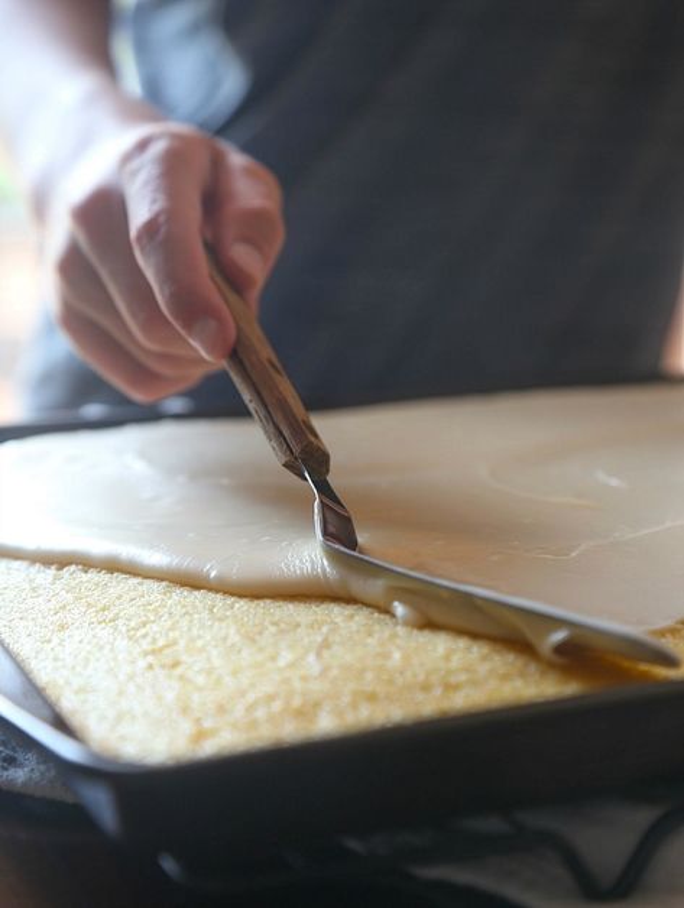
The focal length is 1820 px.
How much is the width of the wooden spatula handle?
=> Best guess: 1.7 centimeters.
